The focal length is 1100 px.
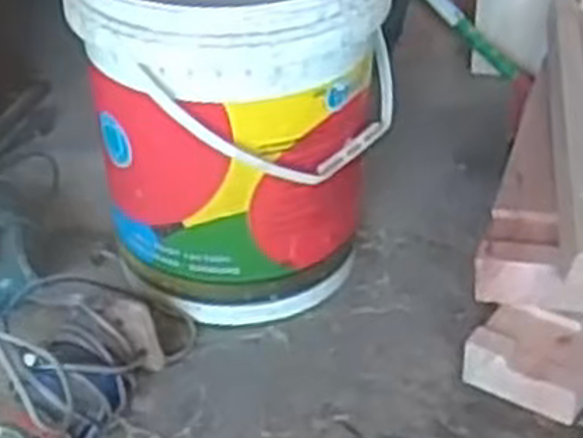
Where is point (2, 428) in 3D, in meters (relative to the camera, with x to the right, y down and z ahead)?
(-0.252, 0.183, 0.948)

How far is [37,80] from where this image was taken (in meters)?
1.539

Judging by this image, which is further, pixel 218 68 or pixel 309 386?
pixel 309 386

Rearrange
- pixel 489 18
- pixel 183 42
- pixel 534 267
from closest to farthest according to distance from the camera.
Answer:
pixel 183 42 < pixel 534 267 < pixel 489 18

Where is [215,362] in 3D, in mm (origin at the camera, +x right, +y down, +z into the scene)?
(-76, 145, 1102)

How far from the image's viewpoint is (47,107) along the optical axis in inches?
59.37

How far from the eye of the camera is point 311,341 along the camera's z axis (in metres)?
1.130

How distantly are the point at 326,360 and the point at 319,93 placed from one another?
0.908 ft

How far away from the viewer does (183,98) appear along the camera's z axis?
966mm

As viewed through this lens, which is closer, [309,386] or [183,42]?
[183,42]

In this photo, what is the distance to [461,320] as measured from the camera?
115.5 centimetres

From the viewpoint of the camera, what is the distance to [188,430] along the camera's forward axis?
103.2 centimetres

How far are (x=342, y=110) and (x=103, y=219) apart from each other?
0.334 metres

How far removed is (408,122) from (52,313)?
1.813 feet

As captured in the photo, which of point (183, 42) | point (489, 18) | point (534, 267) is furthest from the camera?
point (489, 18)

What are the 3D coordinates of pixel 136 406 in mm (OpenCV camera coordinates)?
(-149, 181, 1058)

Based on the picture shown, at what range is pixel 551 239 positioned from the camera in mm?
1088

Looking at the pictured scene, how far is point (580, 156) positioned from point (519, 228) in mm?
98

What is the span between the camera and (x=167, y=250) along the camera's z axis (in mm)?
1105

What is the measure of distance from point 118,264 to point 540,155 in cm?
48.0

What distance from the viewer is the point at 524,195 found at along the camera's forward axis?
3.771ft

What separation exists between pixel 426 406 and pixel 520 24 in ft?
2.067

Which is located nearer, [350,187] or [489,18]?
[350,187]
